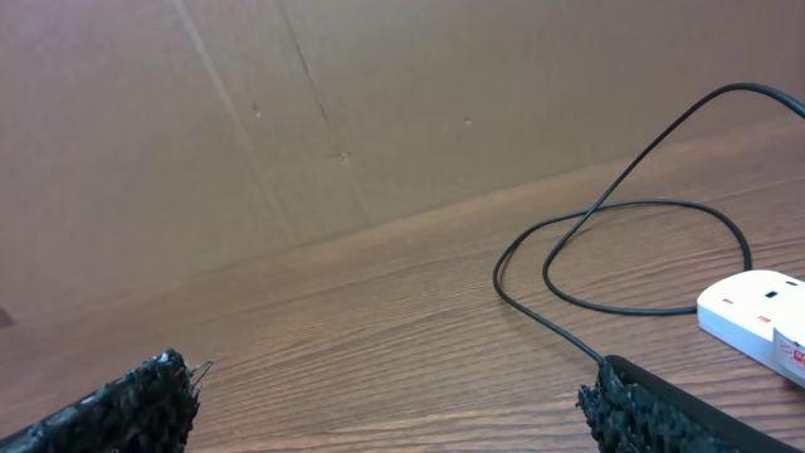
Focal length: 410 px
Compared with the jaws, the power strip @ (750, 306) is off to the right.
